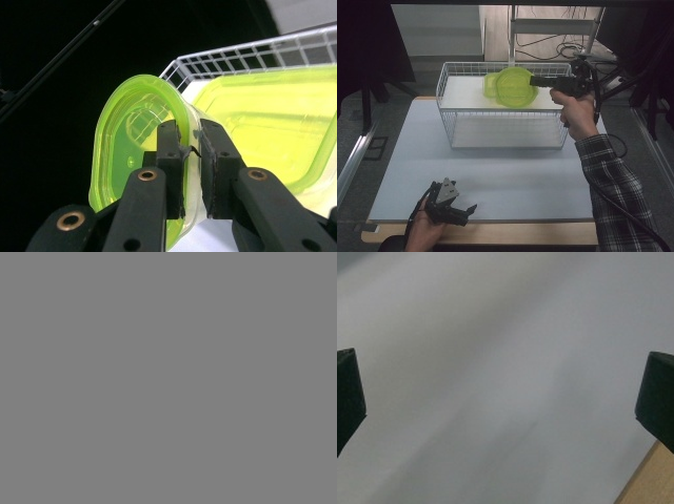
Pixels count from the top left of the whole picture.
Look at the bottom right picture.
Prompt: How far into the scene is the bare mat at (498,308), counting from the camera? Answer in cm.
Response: Somewhere near 17.2 cm.

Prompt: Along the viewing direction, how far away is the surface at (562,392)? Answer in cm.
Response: That's 14.7 cm.

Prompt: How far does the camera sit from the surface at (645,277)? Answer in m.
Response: 0.190 m or so.

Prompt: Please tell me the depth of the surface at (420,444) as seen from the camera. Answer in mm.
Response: It's roughly 131 mm from the lens.

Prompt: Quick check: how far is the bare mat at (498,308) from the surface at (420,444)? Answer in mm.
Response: Straight line: 91 mm.

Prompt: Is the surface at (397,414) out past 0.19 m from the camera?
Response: No

